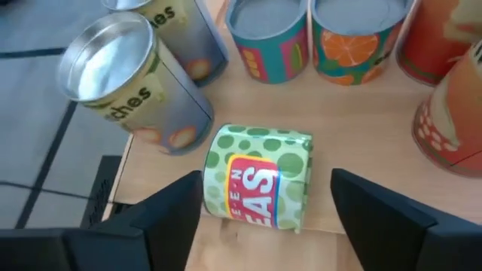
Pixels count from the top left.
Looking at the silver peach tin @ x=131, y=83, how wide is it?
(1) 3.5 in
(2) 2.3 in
2
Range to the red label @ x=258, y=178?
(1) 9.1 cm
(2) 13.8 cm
2
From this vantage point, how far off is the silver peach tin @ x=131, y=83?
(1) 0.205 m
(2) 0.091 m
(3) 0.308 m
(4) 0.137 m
4
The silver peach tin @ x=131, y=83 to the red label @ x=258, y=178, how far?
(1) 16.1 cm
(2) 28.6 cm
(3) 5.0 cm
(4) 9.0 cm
4
